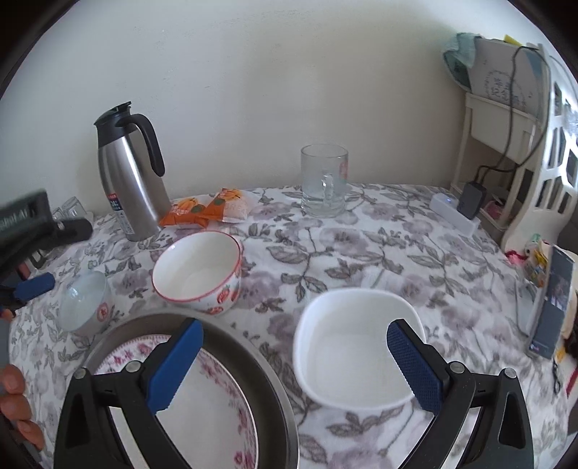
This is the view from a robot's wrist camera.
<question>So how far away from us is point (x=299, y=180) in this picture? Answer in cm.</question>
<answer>50.9 centimeters</answer>
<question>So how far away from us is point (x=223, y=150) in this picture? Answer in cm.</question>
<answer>45.0 centimeters</answer>
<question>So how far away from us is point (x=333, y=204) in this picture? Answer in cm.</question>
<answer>36.4 centimeters</answer>
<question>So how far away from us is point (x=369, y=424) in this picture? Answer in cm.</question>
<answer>15.1 centimeters</answer>
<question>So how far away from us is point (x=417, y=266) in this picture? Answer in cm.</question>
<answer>28.7 centimeters</answer>
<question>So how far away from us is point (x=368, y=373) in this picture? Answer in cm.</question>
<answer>18.9 centimeters</answer>
